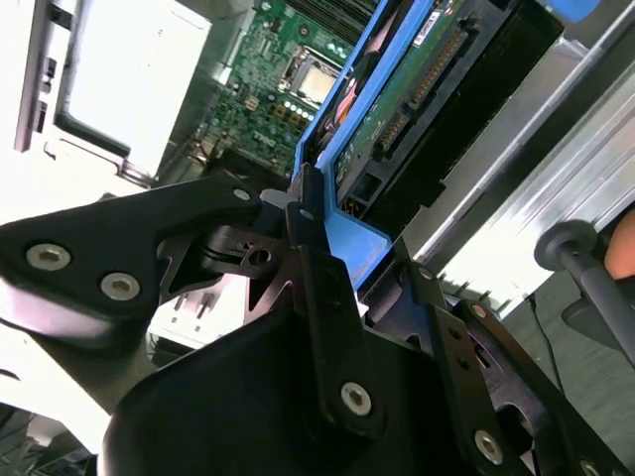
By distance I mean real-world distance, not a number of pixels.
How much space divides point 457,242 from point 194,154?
27.9 cm

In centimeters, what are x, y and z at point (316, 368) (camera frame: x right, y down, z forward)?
(0.0, 2.3, 6.7)

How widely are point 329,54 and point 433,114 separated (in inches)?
12.86

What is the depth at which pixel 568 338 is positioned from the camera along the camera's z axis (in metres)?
1.79

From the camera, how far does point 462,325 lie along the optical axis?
10.2 centimetres

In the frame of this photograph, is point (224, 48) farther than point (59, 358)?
Yes

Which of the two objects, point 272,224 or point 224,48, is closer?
point 272,224

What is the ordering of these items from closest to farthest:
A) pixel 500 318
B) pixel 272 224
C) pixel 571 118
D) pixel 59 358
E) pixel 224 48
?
pixel 59 358 → pixel 272 224 → pixel 571 118 → pixel 224 48 → pixel 500 318

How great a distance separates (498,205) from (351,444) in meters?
0.30

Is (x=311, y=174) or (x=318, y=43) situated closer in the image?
(x=311, y=174)

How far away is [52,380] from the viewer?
0.07m

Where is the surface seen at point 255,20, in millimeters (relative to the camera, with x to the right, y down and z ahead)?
(-60, -214, 388)

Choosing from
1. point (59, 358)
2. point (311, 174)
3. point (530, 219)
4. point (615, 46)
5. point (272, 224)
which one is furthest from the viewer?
point (530, 219)

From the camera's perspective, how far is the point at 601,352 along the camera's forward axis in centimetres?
184.1

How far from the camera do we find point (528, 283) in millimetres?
581

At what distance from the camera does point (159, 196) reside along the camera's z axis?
0.299 ft

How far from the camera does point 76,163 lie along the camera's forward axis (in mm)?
306

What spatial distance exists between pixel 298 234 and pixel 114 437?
0.207 ft

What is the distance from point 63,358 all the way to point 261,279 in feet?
0.18

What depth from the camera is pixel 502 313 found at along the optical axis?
0.61 metres

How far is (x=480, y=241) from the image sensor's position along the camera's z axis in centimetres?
54.2

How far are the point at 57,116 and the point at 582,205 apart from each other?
0.59m

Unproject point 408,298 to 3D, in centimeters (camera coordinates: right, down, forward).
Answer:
(2.7, 1.9, 11.6)
